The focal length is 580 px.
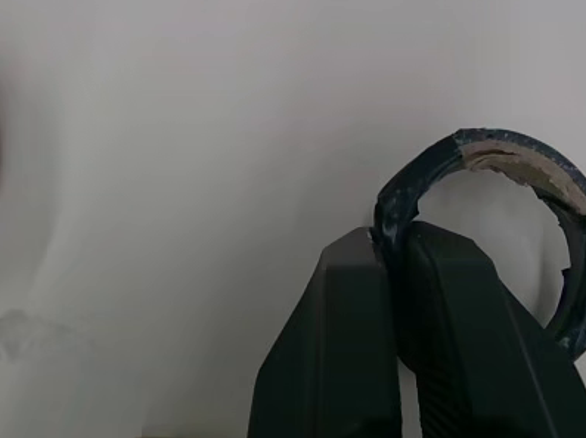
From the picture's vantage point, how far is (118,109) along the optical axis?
0.415 ft

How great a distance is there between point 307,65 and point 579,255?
0.233 feet

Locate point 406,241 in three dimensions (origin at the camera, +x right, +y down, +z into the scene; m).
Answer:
(0.017, 0.003, 0.086)

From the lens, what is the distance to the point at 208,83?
0.13 m

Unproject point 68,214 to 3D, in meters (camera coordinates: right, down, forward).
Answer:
(-0.045, -0.001, 0.120)

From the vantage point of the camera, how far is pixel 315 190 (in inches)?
4.63

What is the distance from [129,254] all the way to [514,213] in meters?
0.08

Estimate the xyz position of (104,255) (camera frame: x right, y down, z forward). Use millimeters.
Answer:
(-37, 7, 117)

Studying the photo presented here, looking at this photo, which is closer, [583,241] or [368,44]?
[583,241]

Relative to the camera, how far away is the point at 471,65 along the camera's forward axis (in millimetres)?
128

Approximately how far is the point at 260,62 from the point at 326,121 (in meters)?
0.02

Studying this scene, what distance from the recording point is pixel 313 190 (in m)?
0.12

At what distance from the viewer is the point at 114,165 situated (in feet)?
0.40

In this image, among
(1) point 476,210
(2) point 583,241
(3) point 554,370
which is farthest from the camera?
(1) point 476,210

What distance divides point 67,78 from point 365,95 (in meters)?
0.07

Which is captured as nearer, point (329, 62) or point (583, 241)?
point (583, 241)

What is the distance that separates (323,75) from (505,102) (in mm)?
41

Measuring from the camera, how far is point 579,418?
59 millimetres

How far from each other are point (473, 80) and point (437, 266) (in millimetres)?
68

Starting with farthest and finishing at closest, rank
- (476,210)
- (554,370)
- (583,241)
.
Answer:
(476,210) → (583,241) → (554,370)

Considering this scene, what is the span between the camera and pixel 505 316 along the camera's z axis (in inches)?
2.61

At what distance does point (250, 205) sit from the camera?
11.8cm

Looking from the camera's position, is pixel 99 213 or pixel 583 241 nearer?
pixel 583 241
